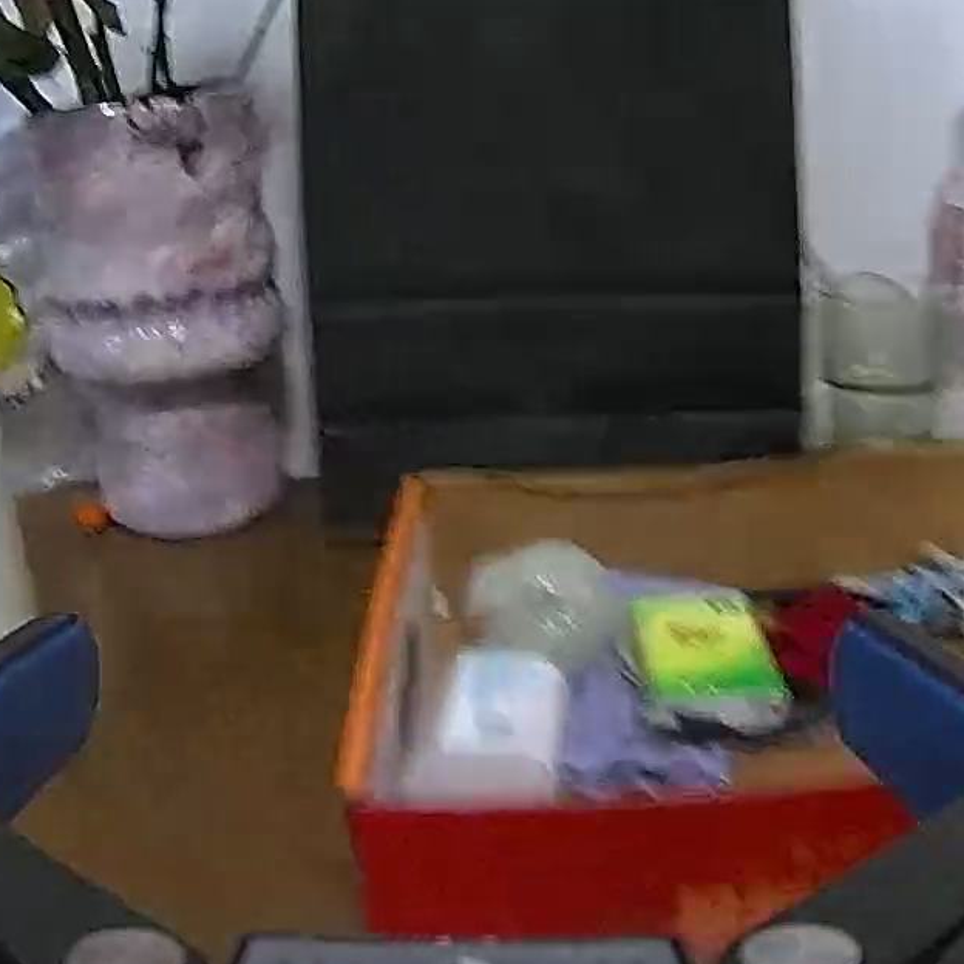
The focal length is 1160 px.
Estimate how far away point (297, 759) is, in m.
0.417
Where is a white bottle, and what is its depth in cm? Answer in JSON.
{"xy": [502, 702], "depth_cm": 33.2}
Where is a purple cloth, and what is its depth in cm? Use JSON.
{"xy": [626, 729], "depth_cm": 39.7}
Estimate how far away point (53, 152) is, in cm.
56.1
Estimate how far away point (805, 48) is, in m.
0.636
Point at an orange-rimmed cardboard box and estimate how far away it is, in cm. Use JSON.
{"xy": [373, 648], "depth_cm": 35.7}
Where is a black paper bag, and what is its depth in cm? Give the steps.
Position in the image: (552, 229)
Edge pixels: (301, 216), (799, 181)
Size in the image = √((799 - 301)² + (216 - 181)²) = 499 px
Actual size ≈ 24.7 cm
Distance from the camera = focal length × actual size / size in the image = 1160 × 24.7 / 499 = 57.4 cm
